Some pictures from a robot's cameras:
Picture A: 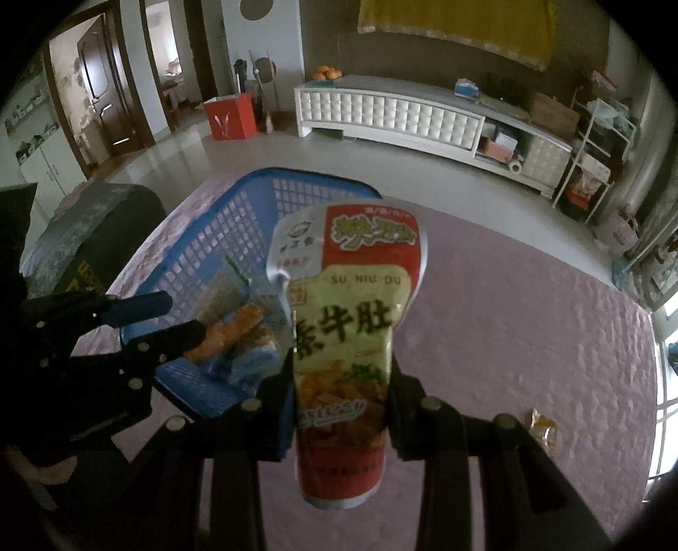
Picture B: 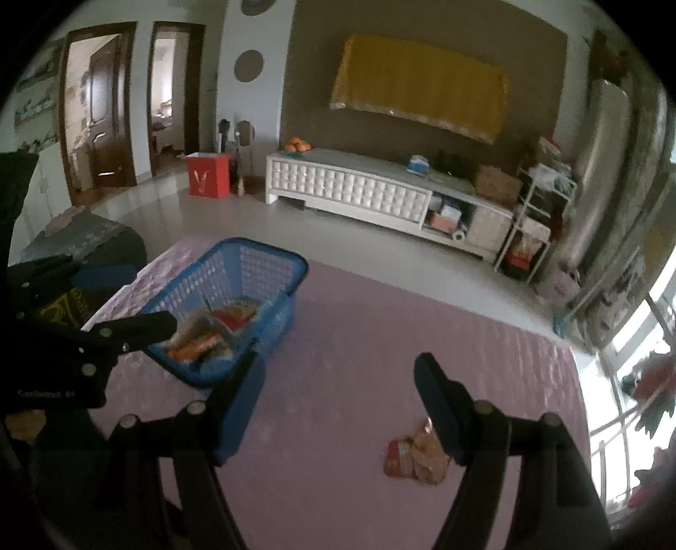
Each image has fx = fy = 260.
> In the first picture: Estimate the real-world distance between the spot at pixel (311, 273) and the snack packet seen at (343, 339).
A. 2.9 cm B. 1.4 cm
A. 2.9 cm
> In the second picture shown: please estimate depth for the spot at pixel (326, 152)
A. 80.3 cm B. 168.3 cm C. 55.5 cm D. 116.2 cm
B. 168.3 cm
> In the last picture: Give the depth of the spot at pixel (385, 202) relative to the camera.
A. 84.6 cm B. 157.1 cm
B. 157.1 cm
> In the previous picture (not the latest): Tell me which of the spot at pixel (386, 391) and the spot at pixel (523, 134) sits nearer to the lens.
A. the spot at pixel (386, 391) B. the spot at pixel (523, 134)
A. the spot at pixel (386, 391)
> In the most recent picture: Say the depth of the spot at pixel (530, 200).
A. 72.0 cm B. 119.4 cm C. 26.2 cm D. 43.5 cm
B. 119.4 cm
